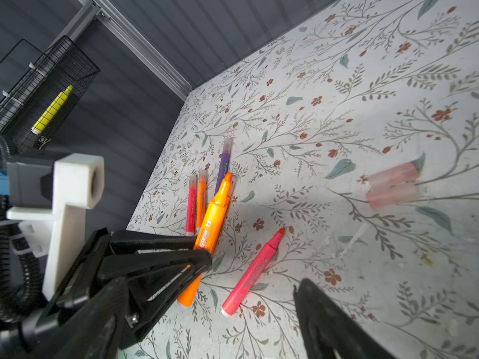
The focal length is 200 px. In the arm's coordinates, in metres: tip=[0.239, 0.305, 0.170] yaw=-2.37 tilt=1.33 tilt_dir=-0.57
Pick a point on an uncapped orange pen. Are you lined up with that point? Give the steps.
Uncapped orange pen: at (212, 217)
Spot straight below the gripper: (334, 335)
Error right in the picture ≈ -0.026 m
Error up in the picture ≈ 0.063 m
Picture right, in the arm's axes = (cos(yaw), sin(yaw)) = (cos(-2.37), sin(-2.37)) = (-0.717, -0.697)
Picture up, in the arm's axes = (-sin(yaw), cos(yaw)) = (0.697, -0.717)
Move = error right × picture right + error up × picture up = -0.026 × (-0.717, -0.697) + 0.063 × (0.697, -0.717) = (0.063, -0.027) m
Goal = tip + move = (0.239, 0.305) + (0.063, -0.027) = (0.302, 0.278) m
Length of the move = √(0.063² + (-0.027)²) = 0.069 m
Lined up (within 0.02 m)? 0.069 ≥ 0.02, so no
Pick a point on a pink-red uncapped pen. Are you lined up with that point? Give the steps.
Pink-red uncapped pen: at (252, 270)
Spot straight below the gripper: (334, 335)
Error right in the picture ≈ -0.065 m
Error up in the picture ≈ 0.064 m
Picture right, in the arm's axes = (cos(yaw), sin(yaw)) = (cos(-2.37), sin(-2.37)) = (-0.717, -0.697)
Picture up, in the arm's axes = (-sin(yaw), cos(yaw)) = (0.697, -0.717)
Move = error right × picture right + error up × picture up = -0.065 × (-0.717, -0.697) + 0.064 × (0.697, -0.717) = (0.091, -0.001) m
Goal = tip + move = (0.239, 0.305) + (0.091, -0.001) = (0.330, 0.304) m
Length of the move = √(0.091² + (-0.001)²) = 0.091 m
Lined up (within 0.02 m)? 0.091 ≥ 0.02, so no
